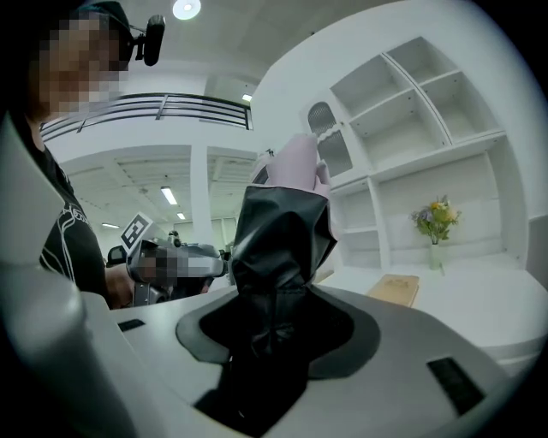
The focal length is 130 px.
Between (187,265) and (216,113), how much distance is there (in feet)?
9.240

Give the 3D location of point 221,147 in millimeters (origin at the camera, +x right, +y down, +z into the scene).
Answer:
(-787, -1046, 1670)

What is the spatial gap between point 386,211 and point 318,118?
76.9 cm

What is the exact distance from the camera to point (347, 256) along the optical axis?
0.839m

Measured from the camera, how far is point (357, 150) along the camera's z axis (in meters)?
0.566

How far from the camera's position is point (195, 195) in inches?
55.83

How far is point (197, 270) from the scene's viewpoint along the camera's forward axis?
6.03 inches

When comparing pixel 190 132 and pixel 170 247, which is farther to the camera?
pixel 190 132

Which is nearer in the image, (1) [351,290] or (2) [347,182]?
(1) [351,290]

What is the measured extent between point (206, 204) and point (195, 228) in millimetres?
329

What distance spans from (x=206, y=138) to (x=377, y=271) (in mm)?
2361

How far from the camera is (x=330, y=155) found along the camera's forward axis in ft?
2.324

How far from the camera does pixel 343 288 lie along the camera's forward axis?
21.52 inches

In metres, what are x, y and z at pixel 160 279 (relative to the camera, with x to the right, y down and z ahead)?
(-0.175, 0.093, 0.148)

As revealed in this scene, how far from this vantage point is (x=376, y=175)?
1.794 feet

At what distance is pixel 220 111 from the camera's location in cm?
191.0

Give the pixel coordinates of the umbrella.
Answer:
(287, 222)

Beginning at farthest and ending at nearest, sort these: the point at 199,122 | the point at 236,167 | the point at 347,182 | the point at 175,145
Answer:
the point at 236,167 → the point at 199,122 → the point at 175,145 → the point at 347,182
